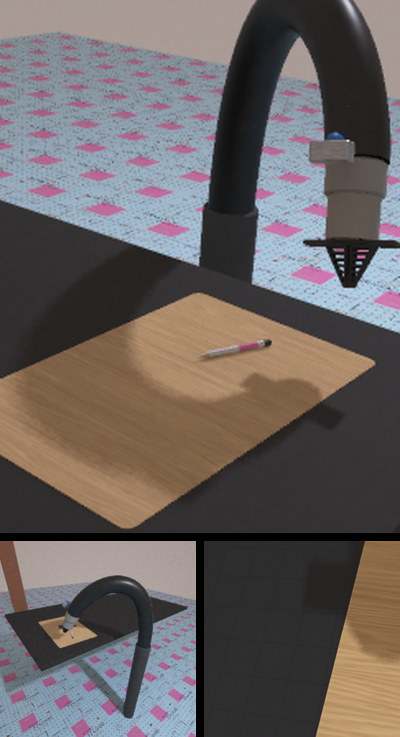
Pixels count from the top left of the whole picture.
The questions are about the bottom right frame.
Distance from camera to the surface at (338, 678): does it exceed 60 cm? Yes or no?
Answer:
no
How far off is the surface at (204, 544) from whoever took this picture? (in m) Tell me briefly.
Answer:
The range from the camera to the surface at (204, 544) is 0.318 m.
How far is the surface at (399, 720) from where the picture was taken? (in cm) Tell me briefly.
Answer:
The camera sees the surface at (399, 720) at a depth of 21.8 cm.
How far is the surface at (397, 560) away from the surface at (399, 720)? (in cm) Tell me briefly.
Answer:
The 3D distance between the surface at (397, 560) and the surface at (399, 720) comes to 10.9 cm.
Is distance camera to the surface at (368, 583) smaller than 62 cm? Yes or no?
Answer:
yes
